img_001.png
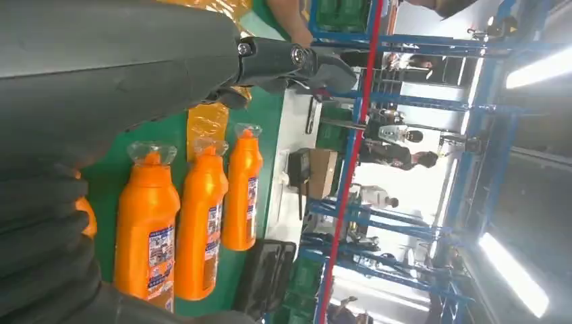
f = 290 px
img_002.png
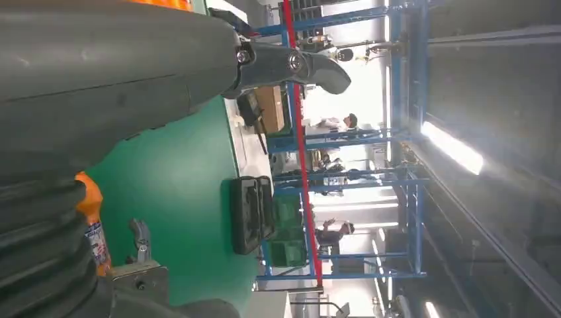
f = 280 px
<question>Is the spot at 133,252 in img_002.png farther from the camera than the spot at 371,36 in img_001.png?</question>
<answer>no</answer>
